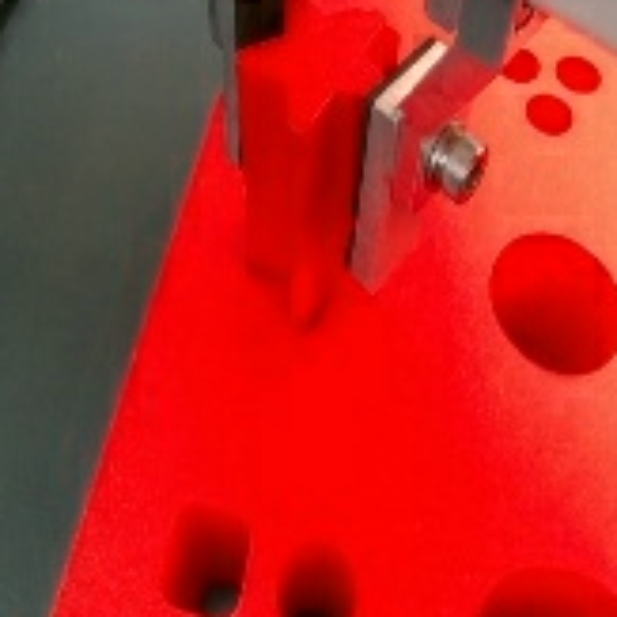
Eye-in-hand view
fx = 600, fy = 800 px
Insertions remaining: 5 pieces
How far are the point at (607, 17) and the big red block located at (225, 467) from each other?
Roughly 10.8 cm.
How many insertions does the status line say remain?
5 pieces
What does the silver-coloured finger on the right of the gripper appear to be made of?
It appears to be made of metal.
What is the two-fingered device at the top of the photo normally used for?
Gripping and moving objects
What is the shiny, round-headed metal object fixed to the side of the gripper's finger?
A screw or bolt
